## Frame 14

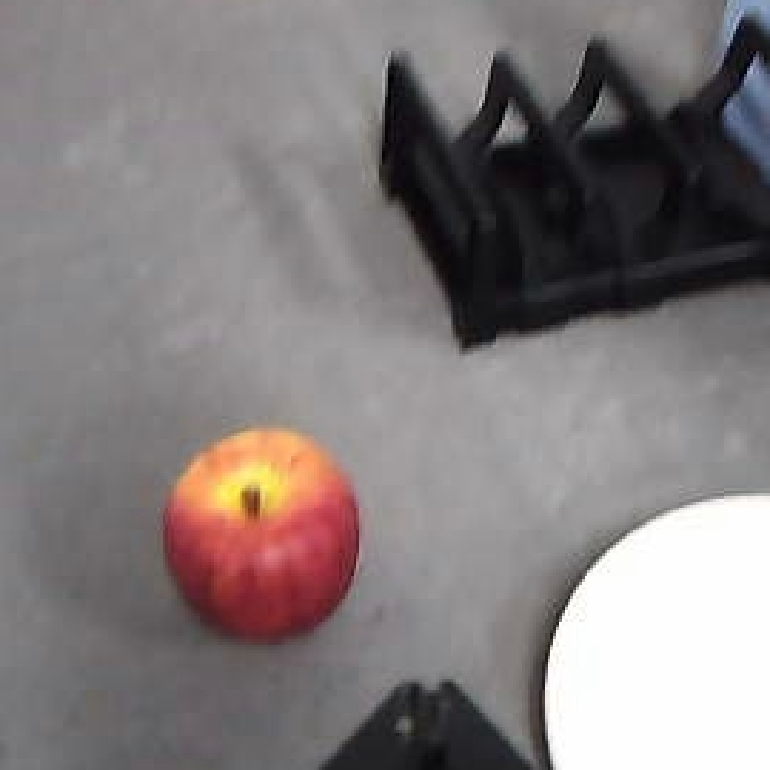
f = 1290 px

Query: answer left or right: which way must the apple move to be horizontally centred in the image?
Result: right
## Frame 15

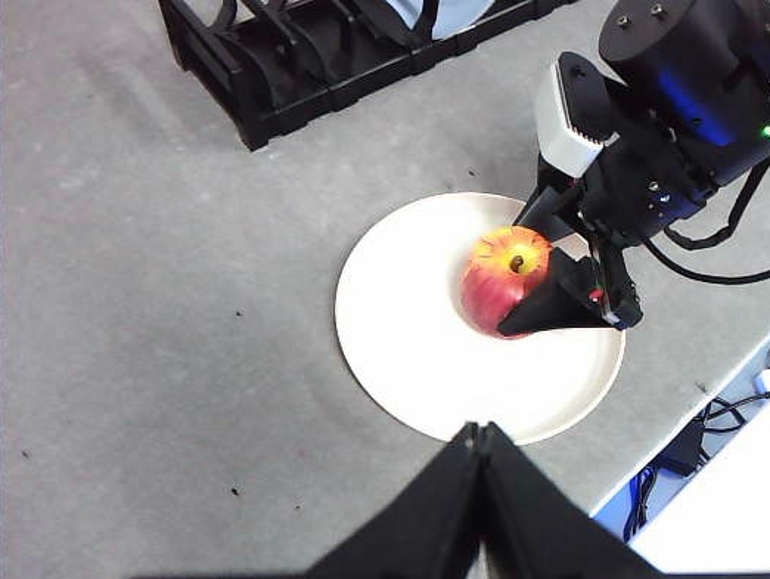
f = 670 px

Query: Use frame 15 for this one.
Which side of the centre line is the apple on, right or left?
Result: right
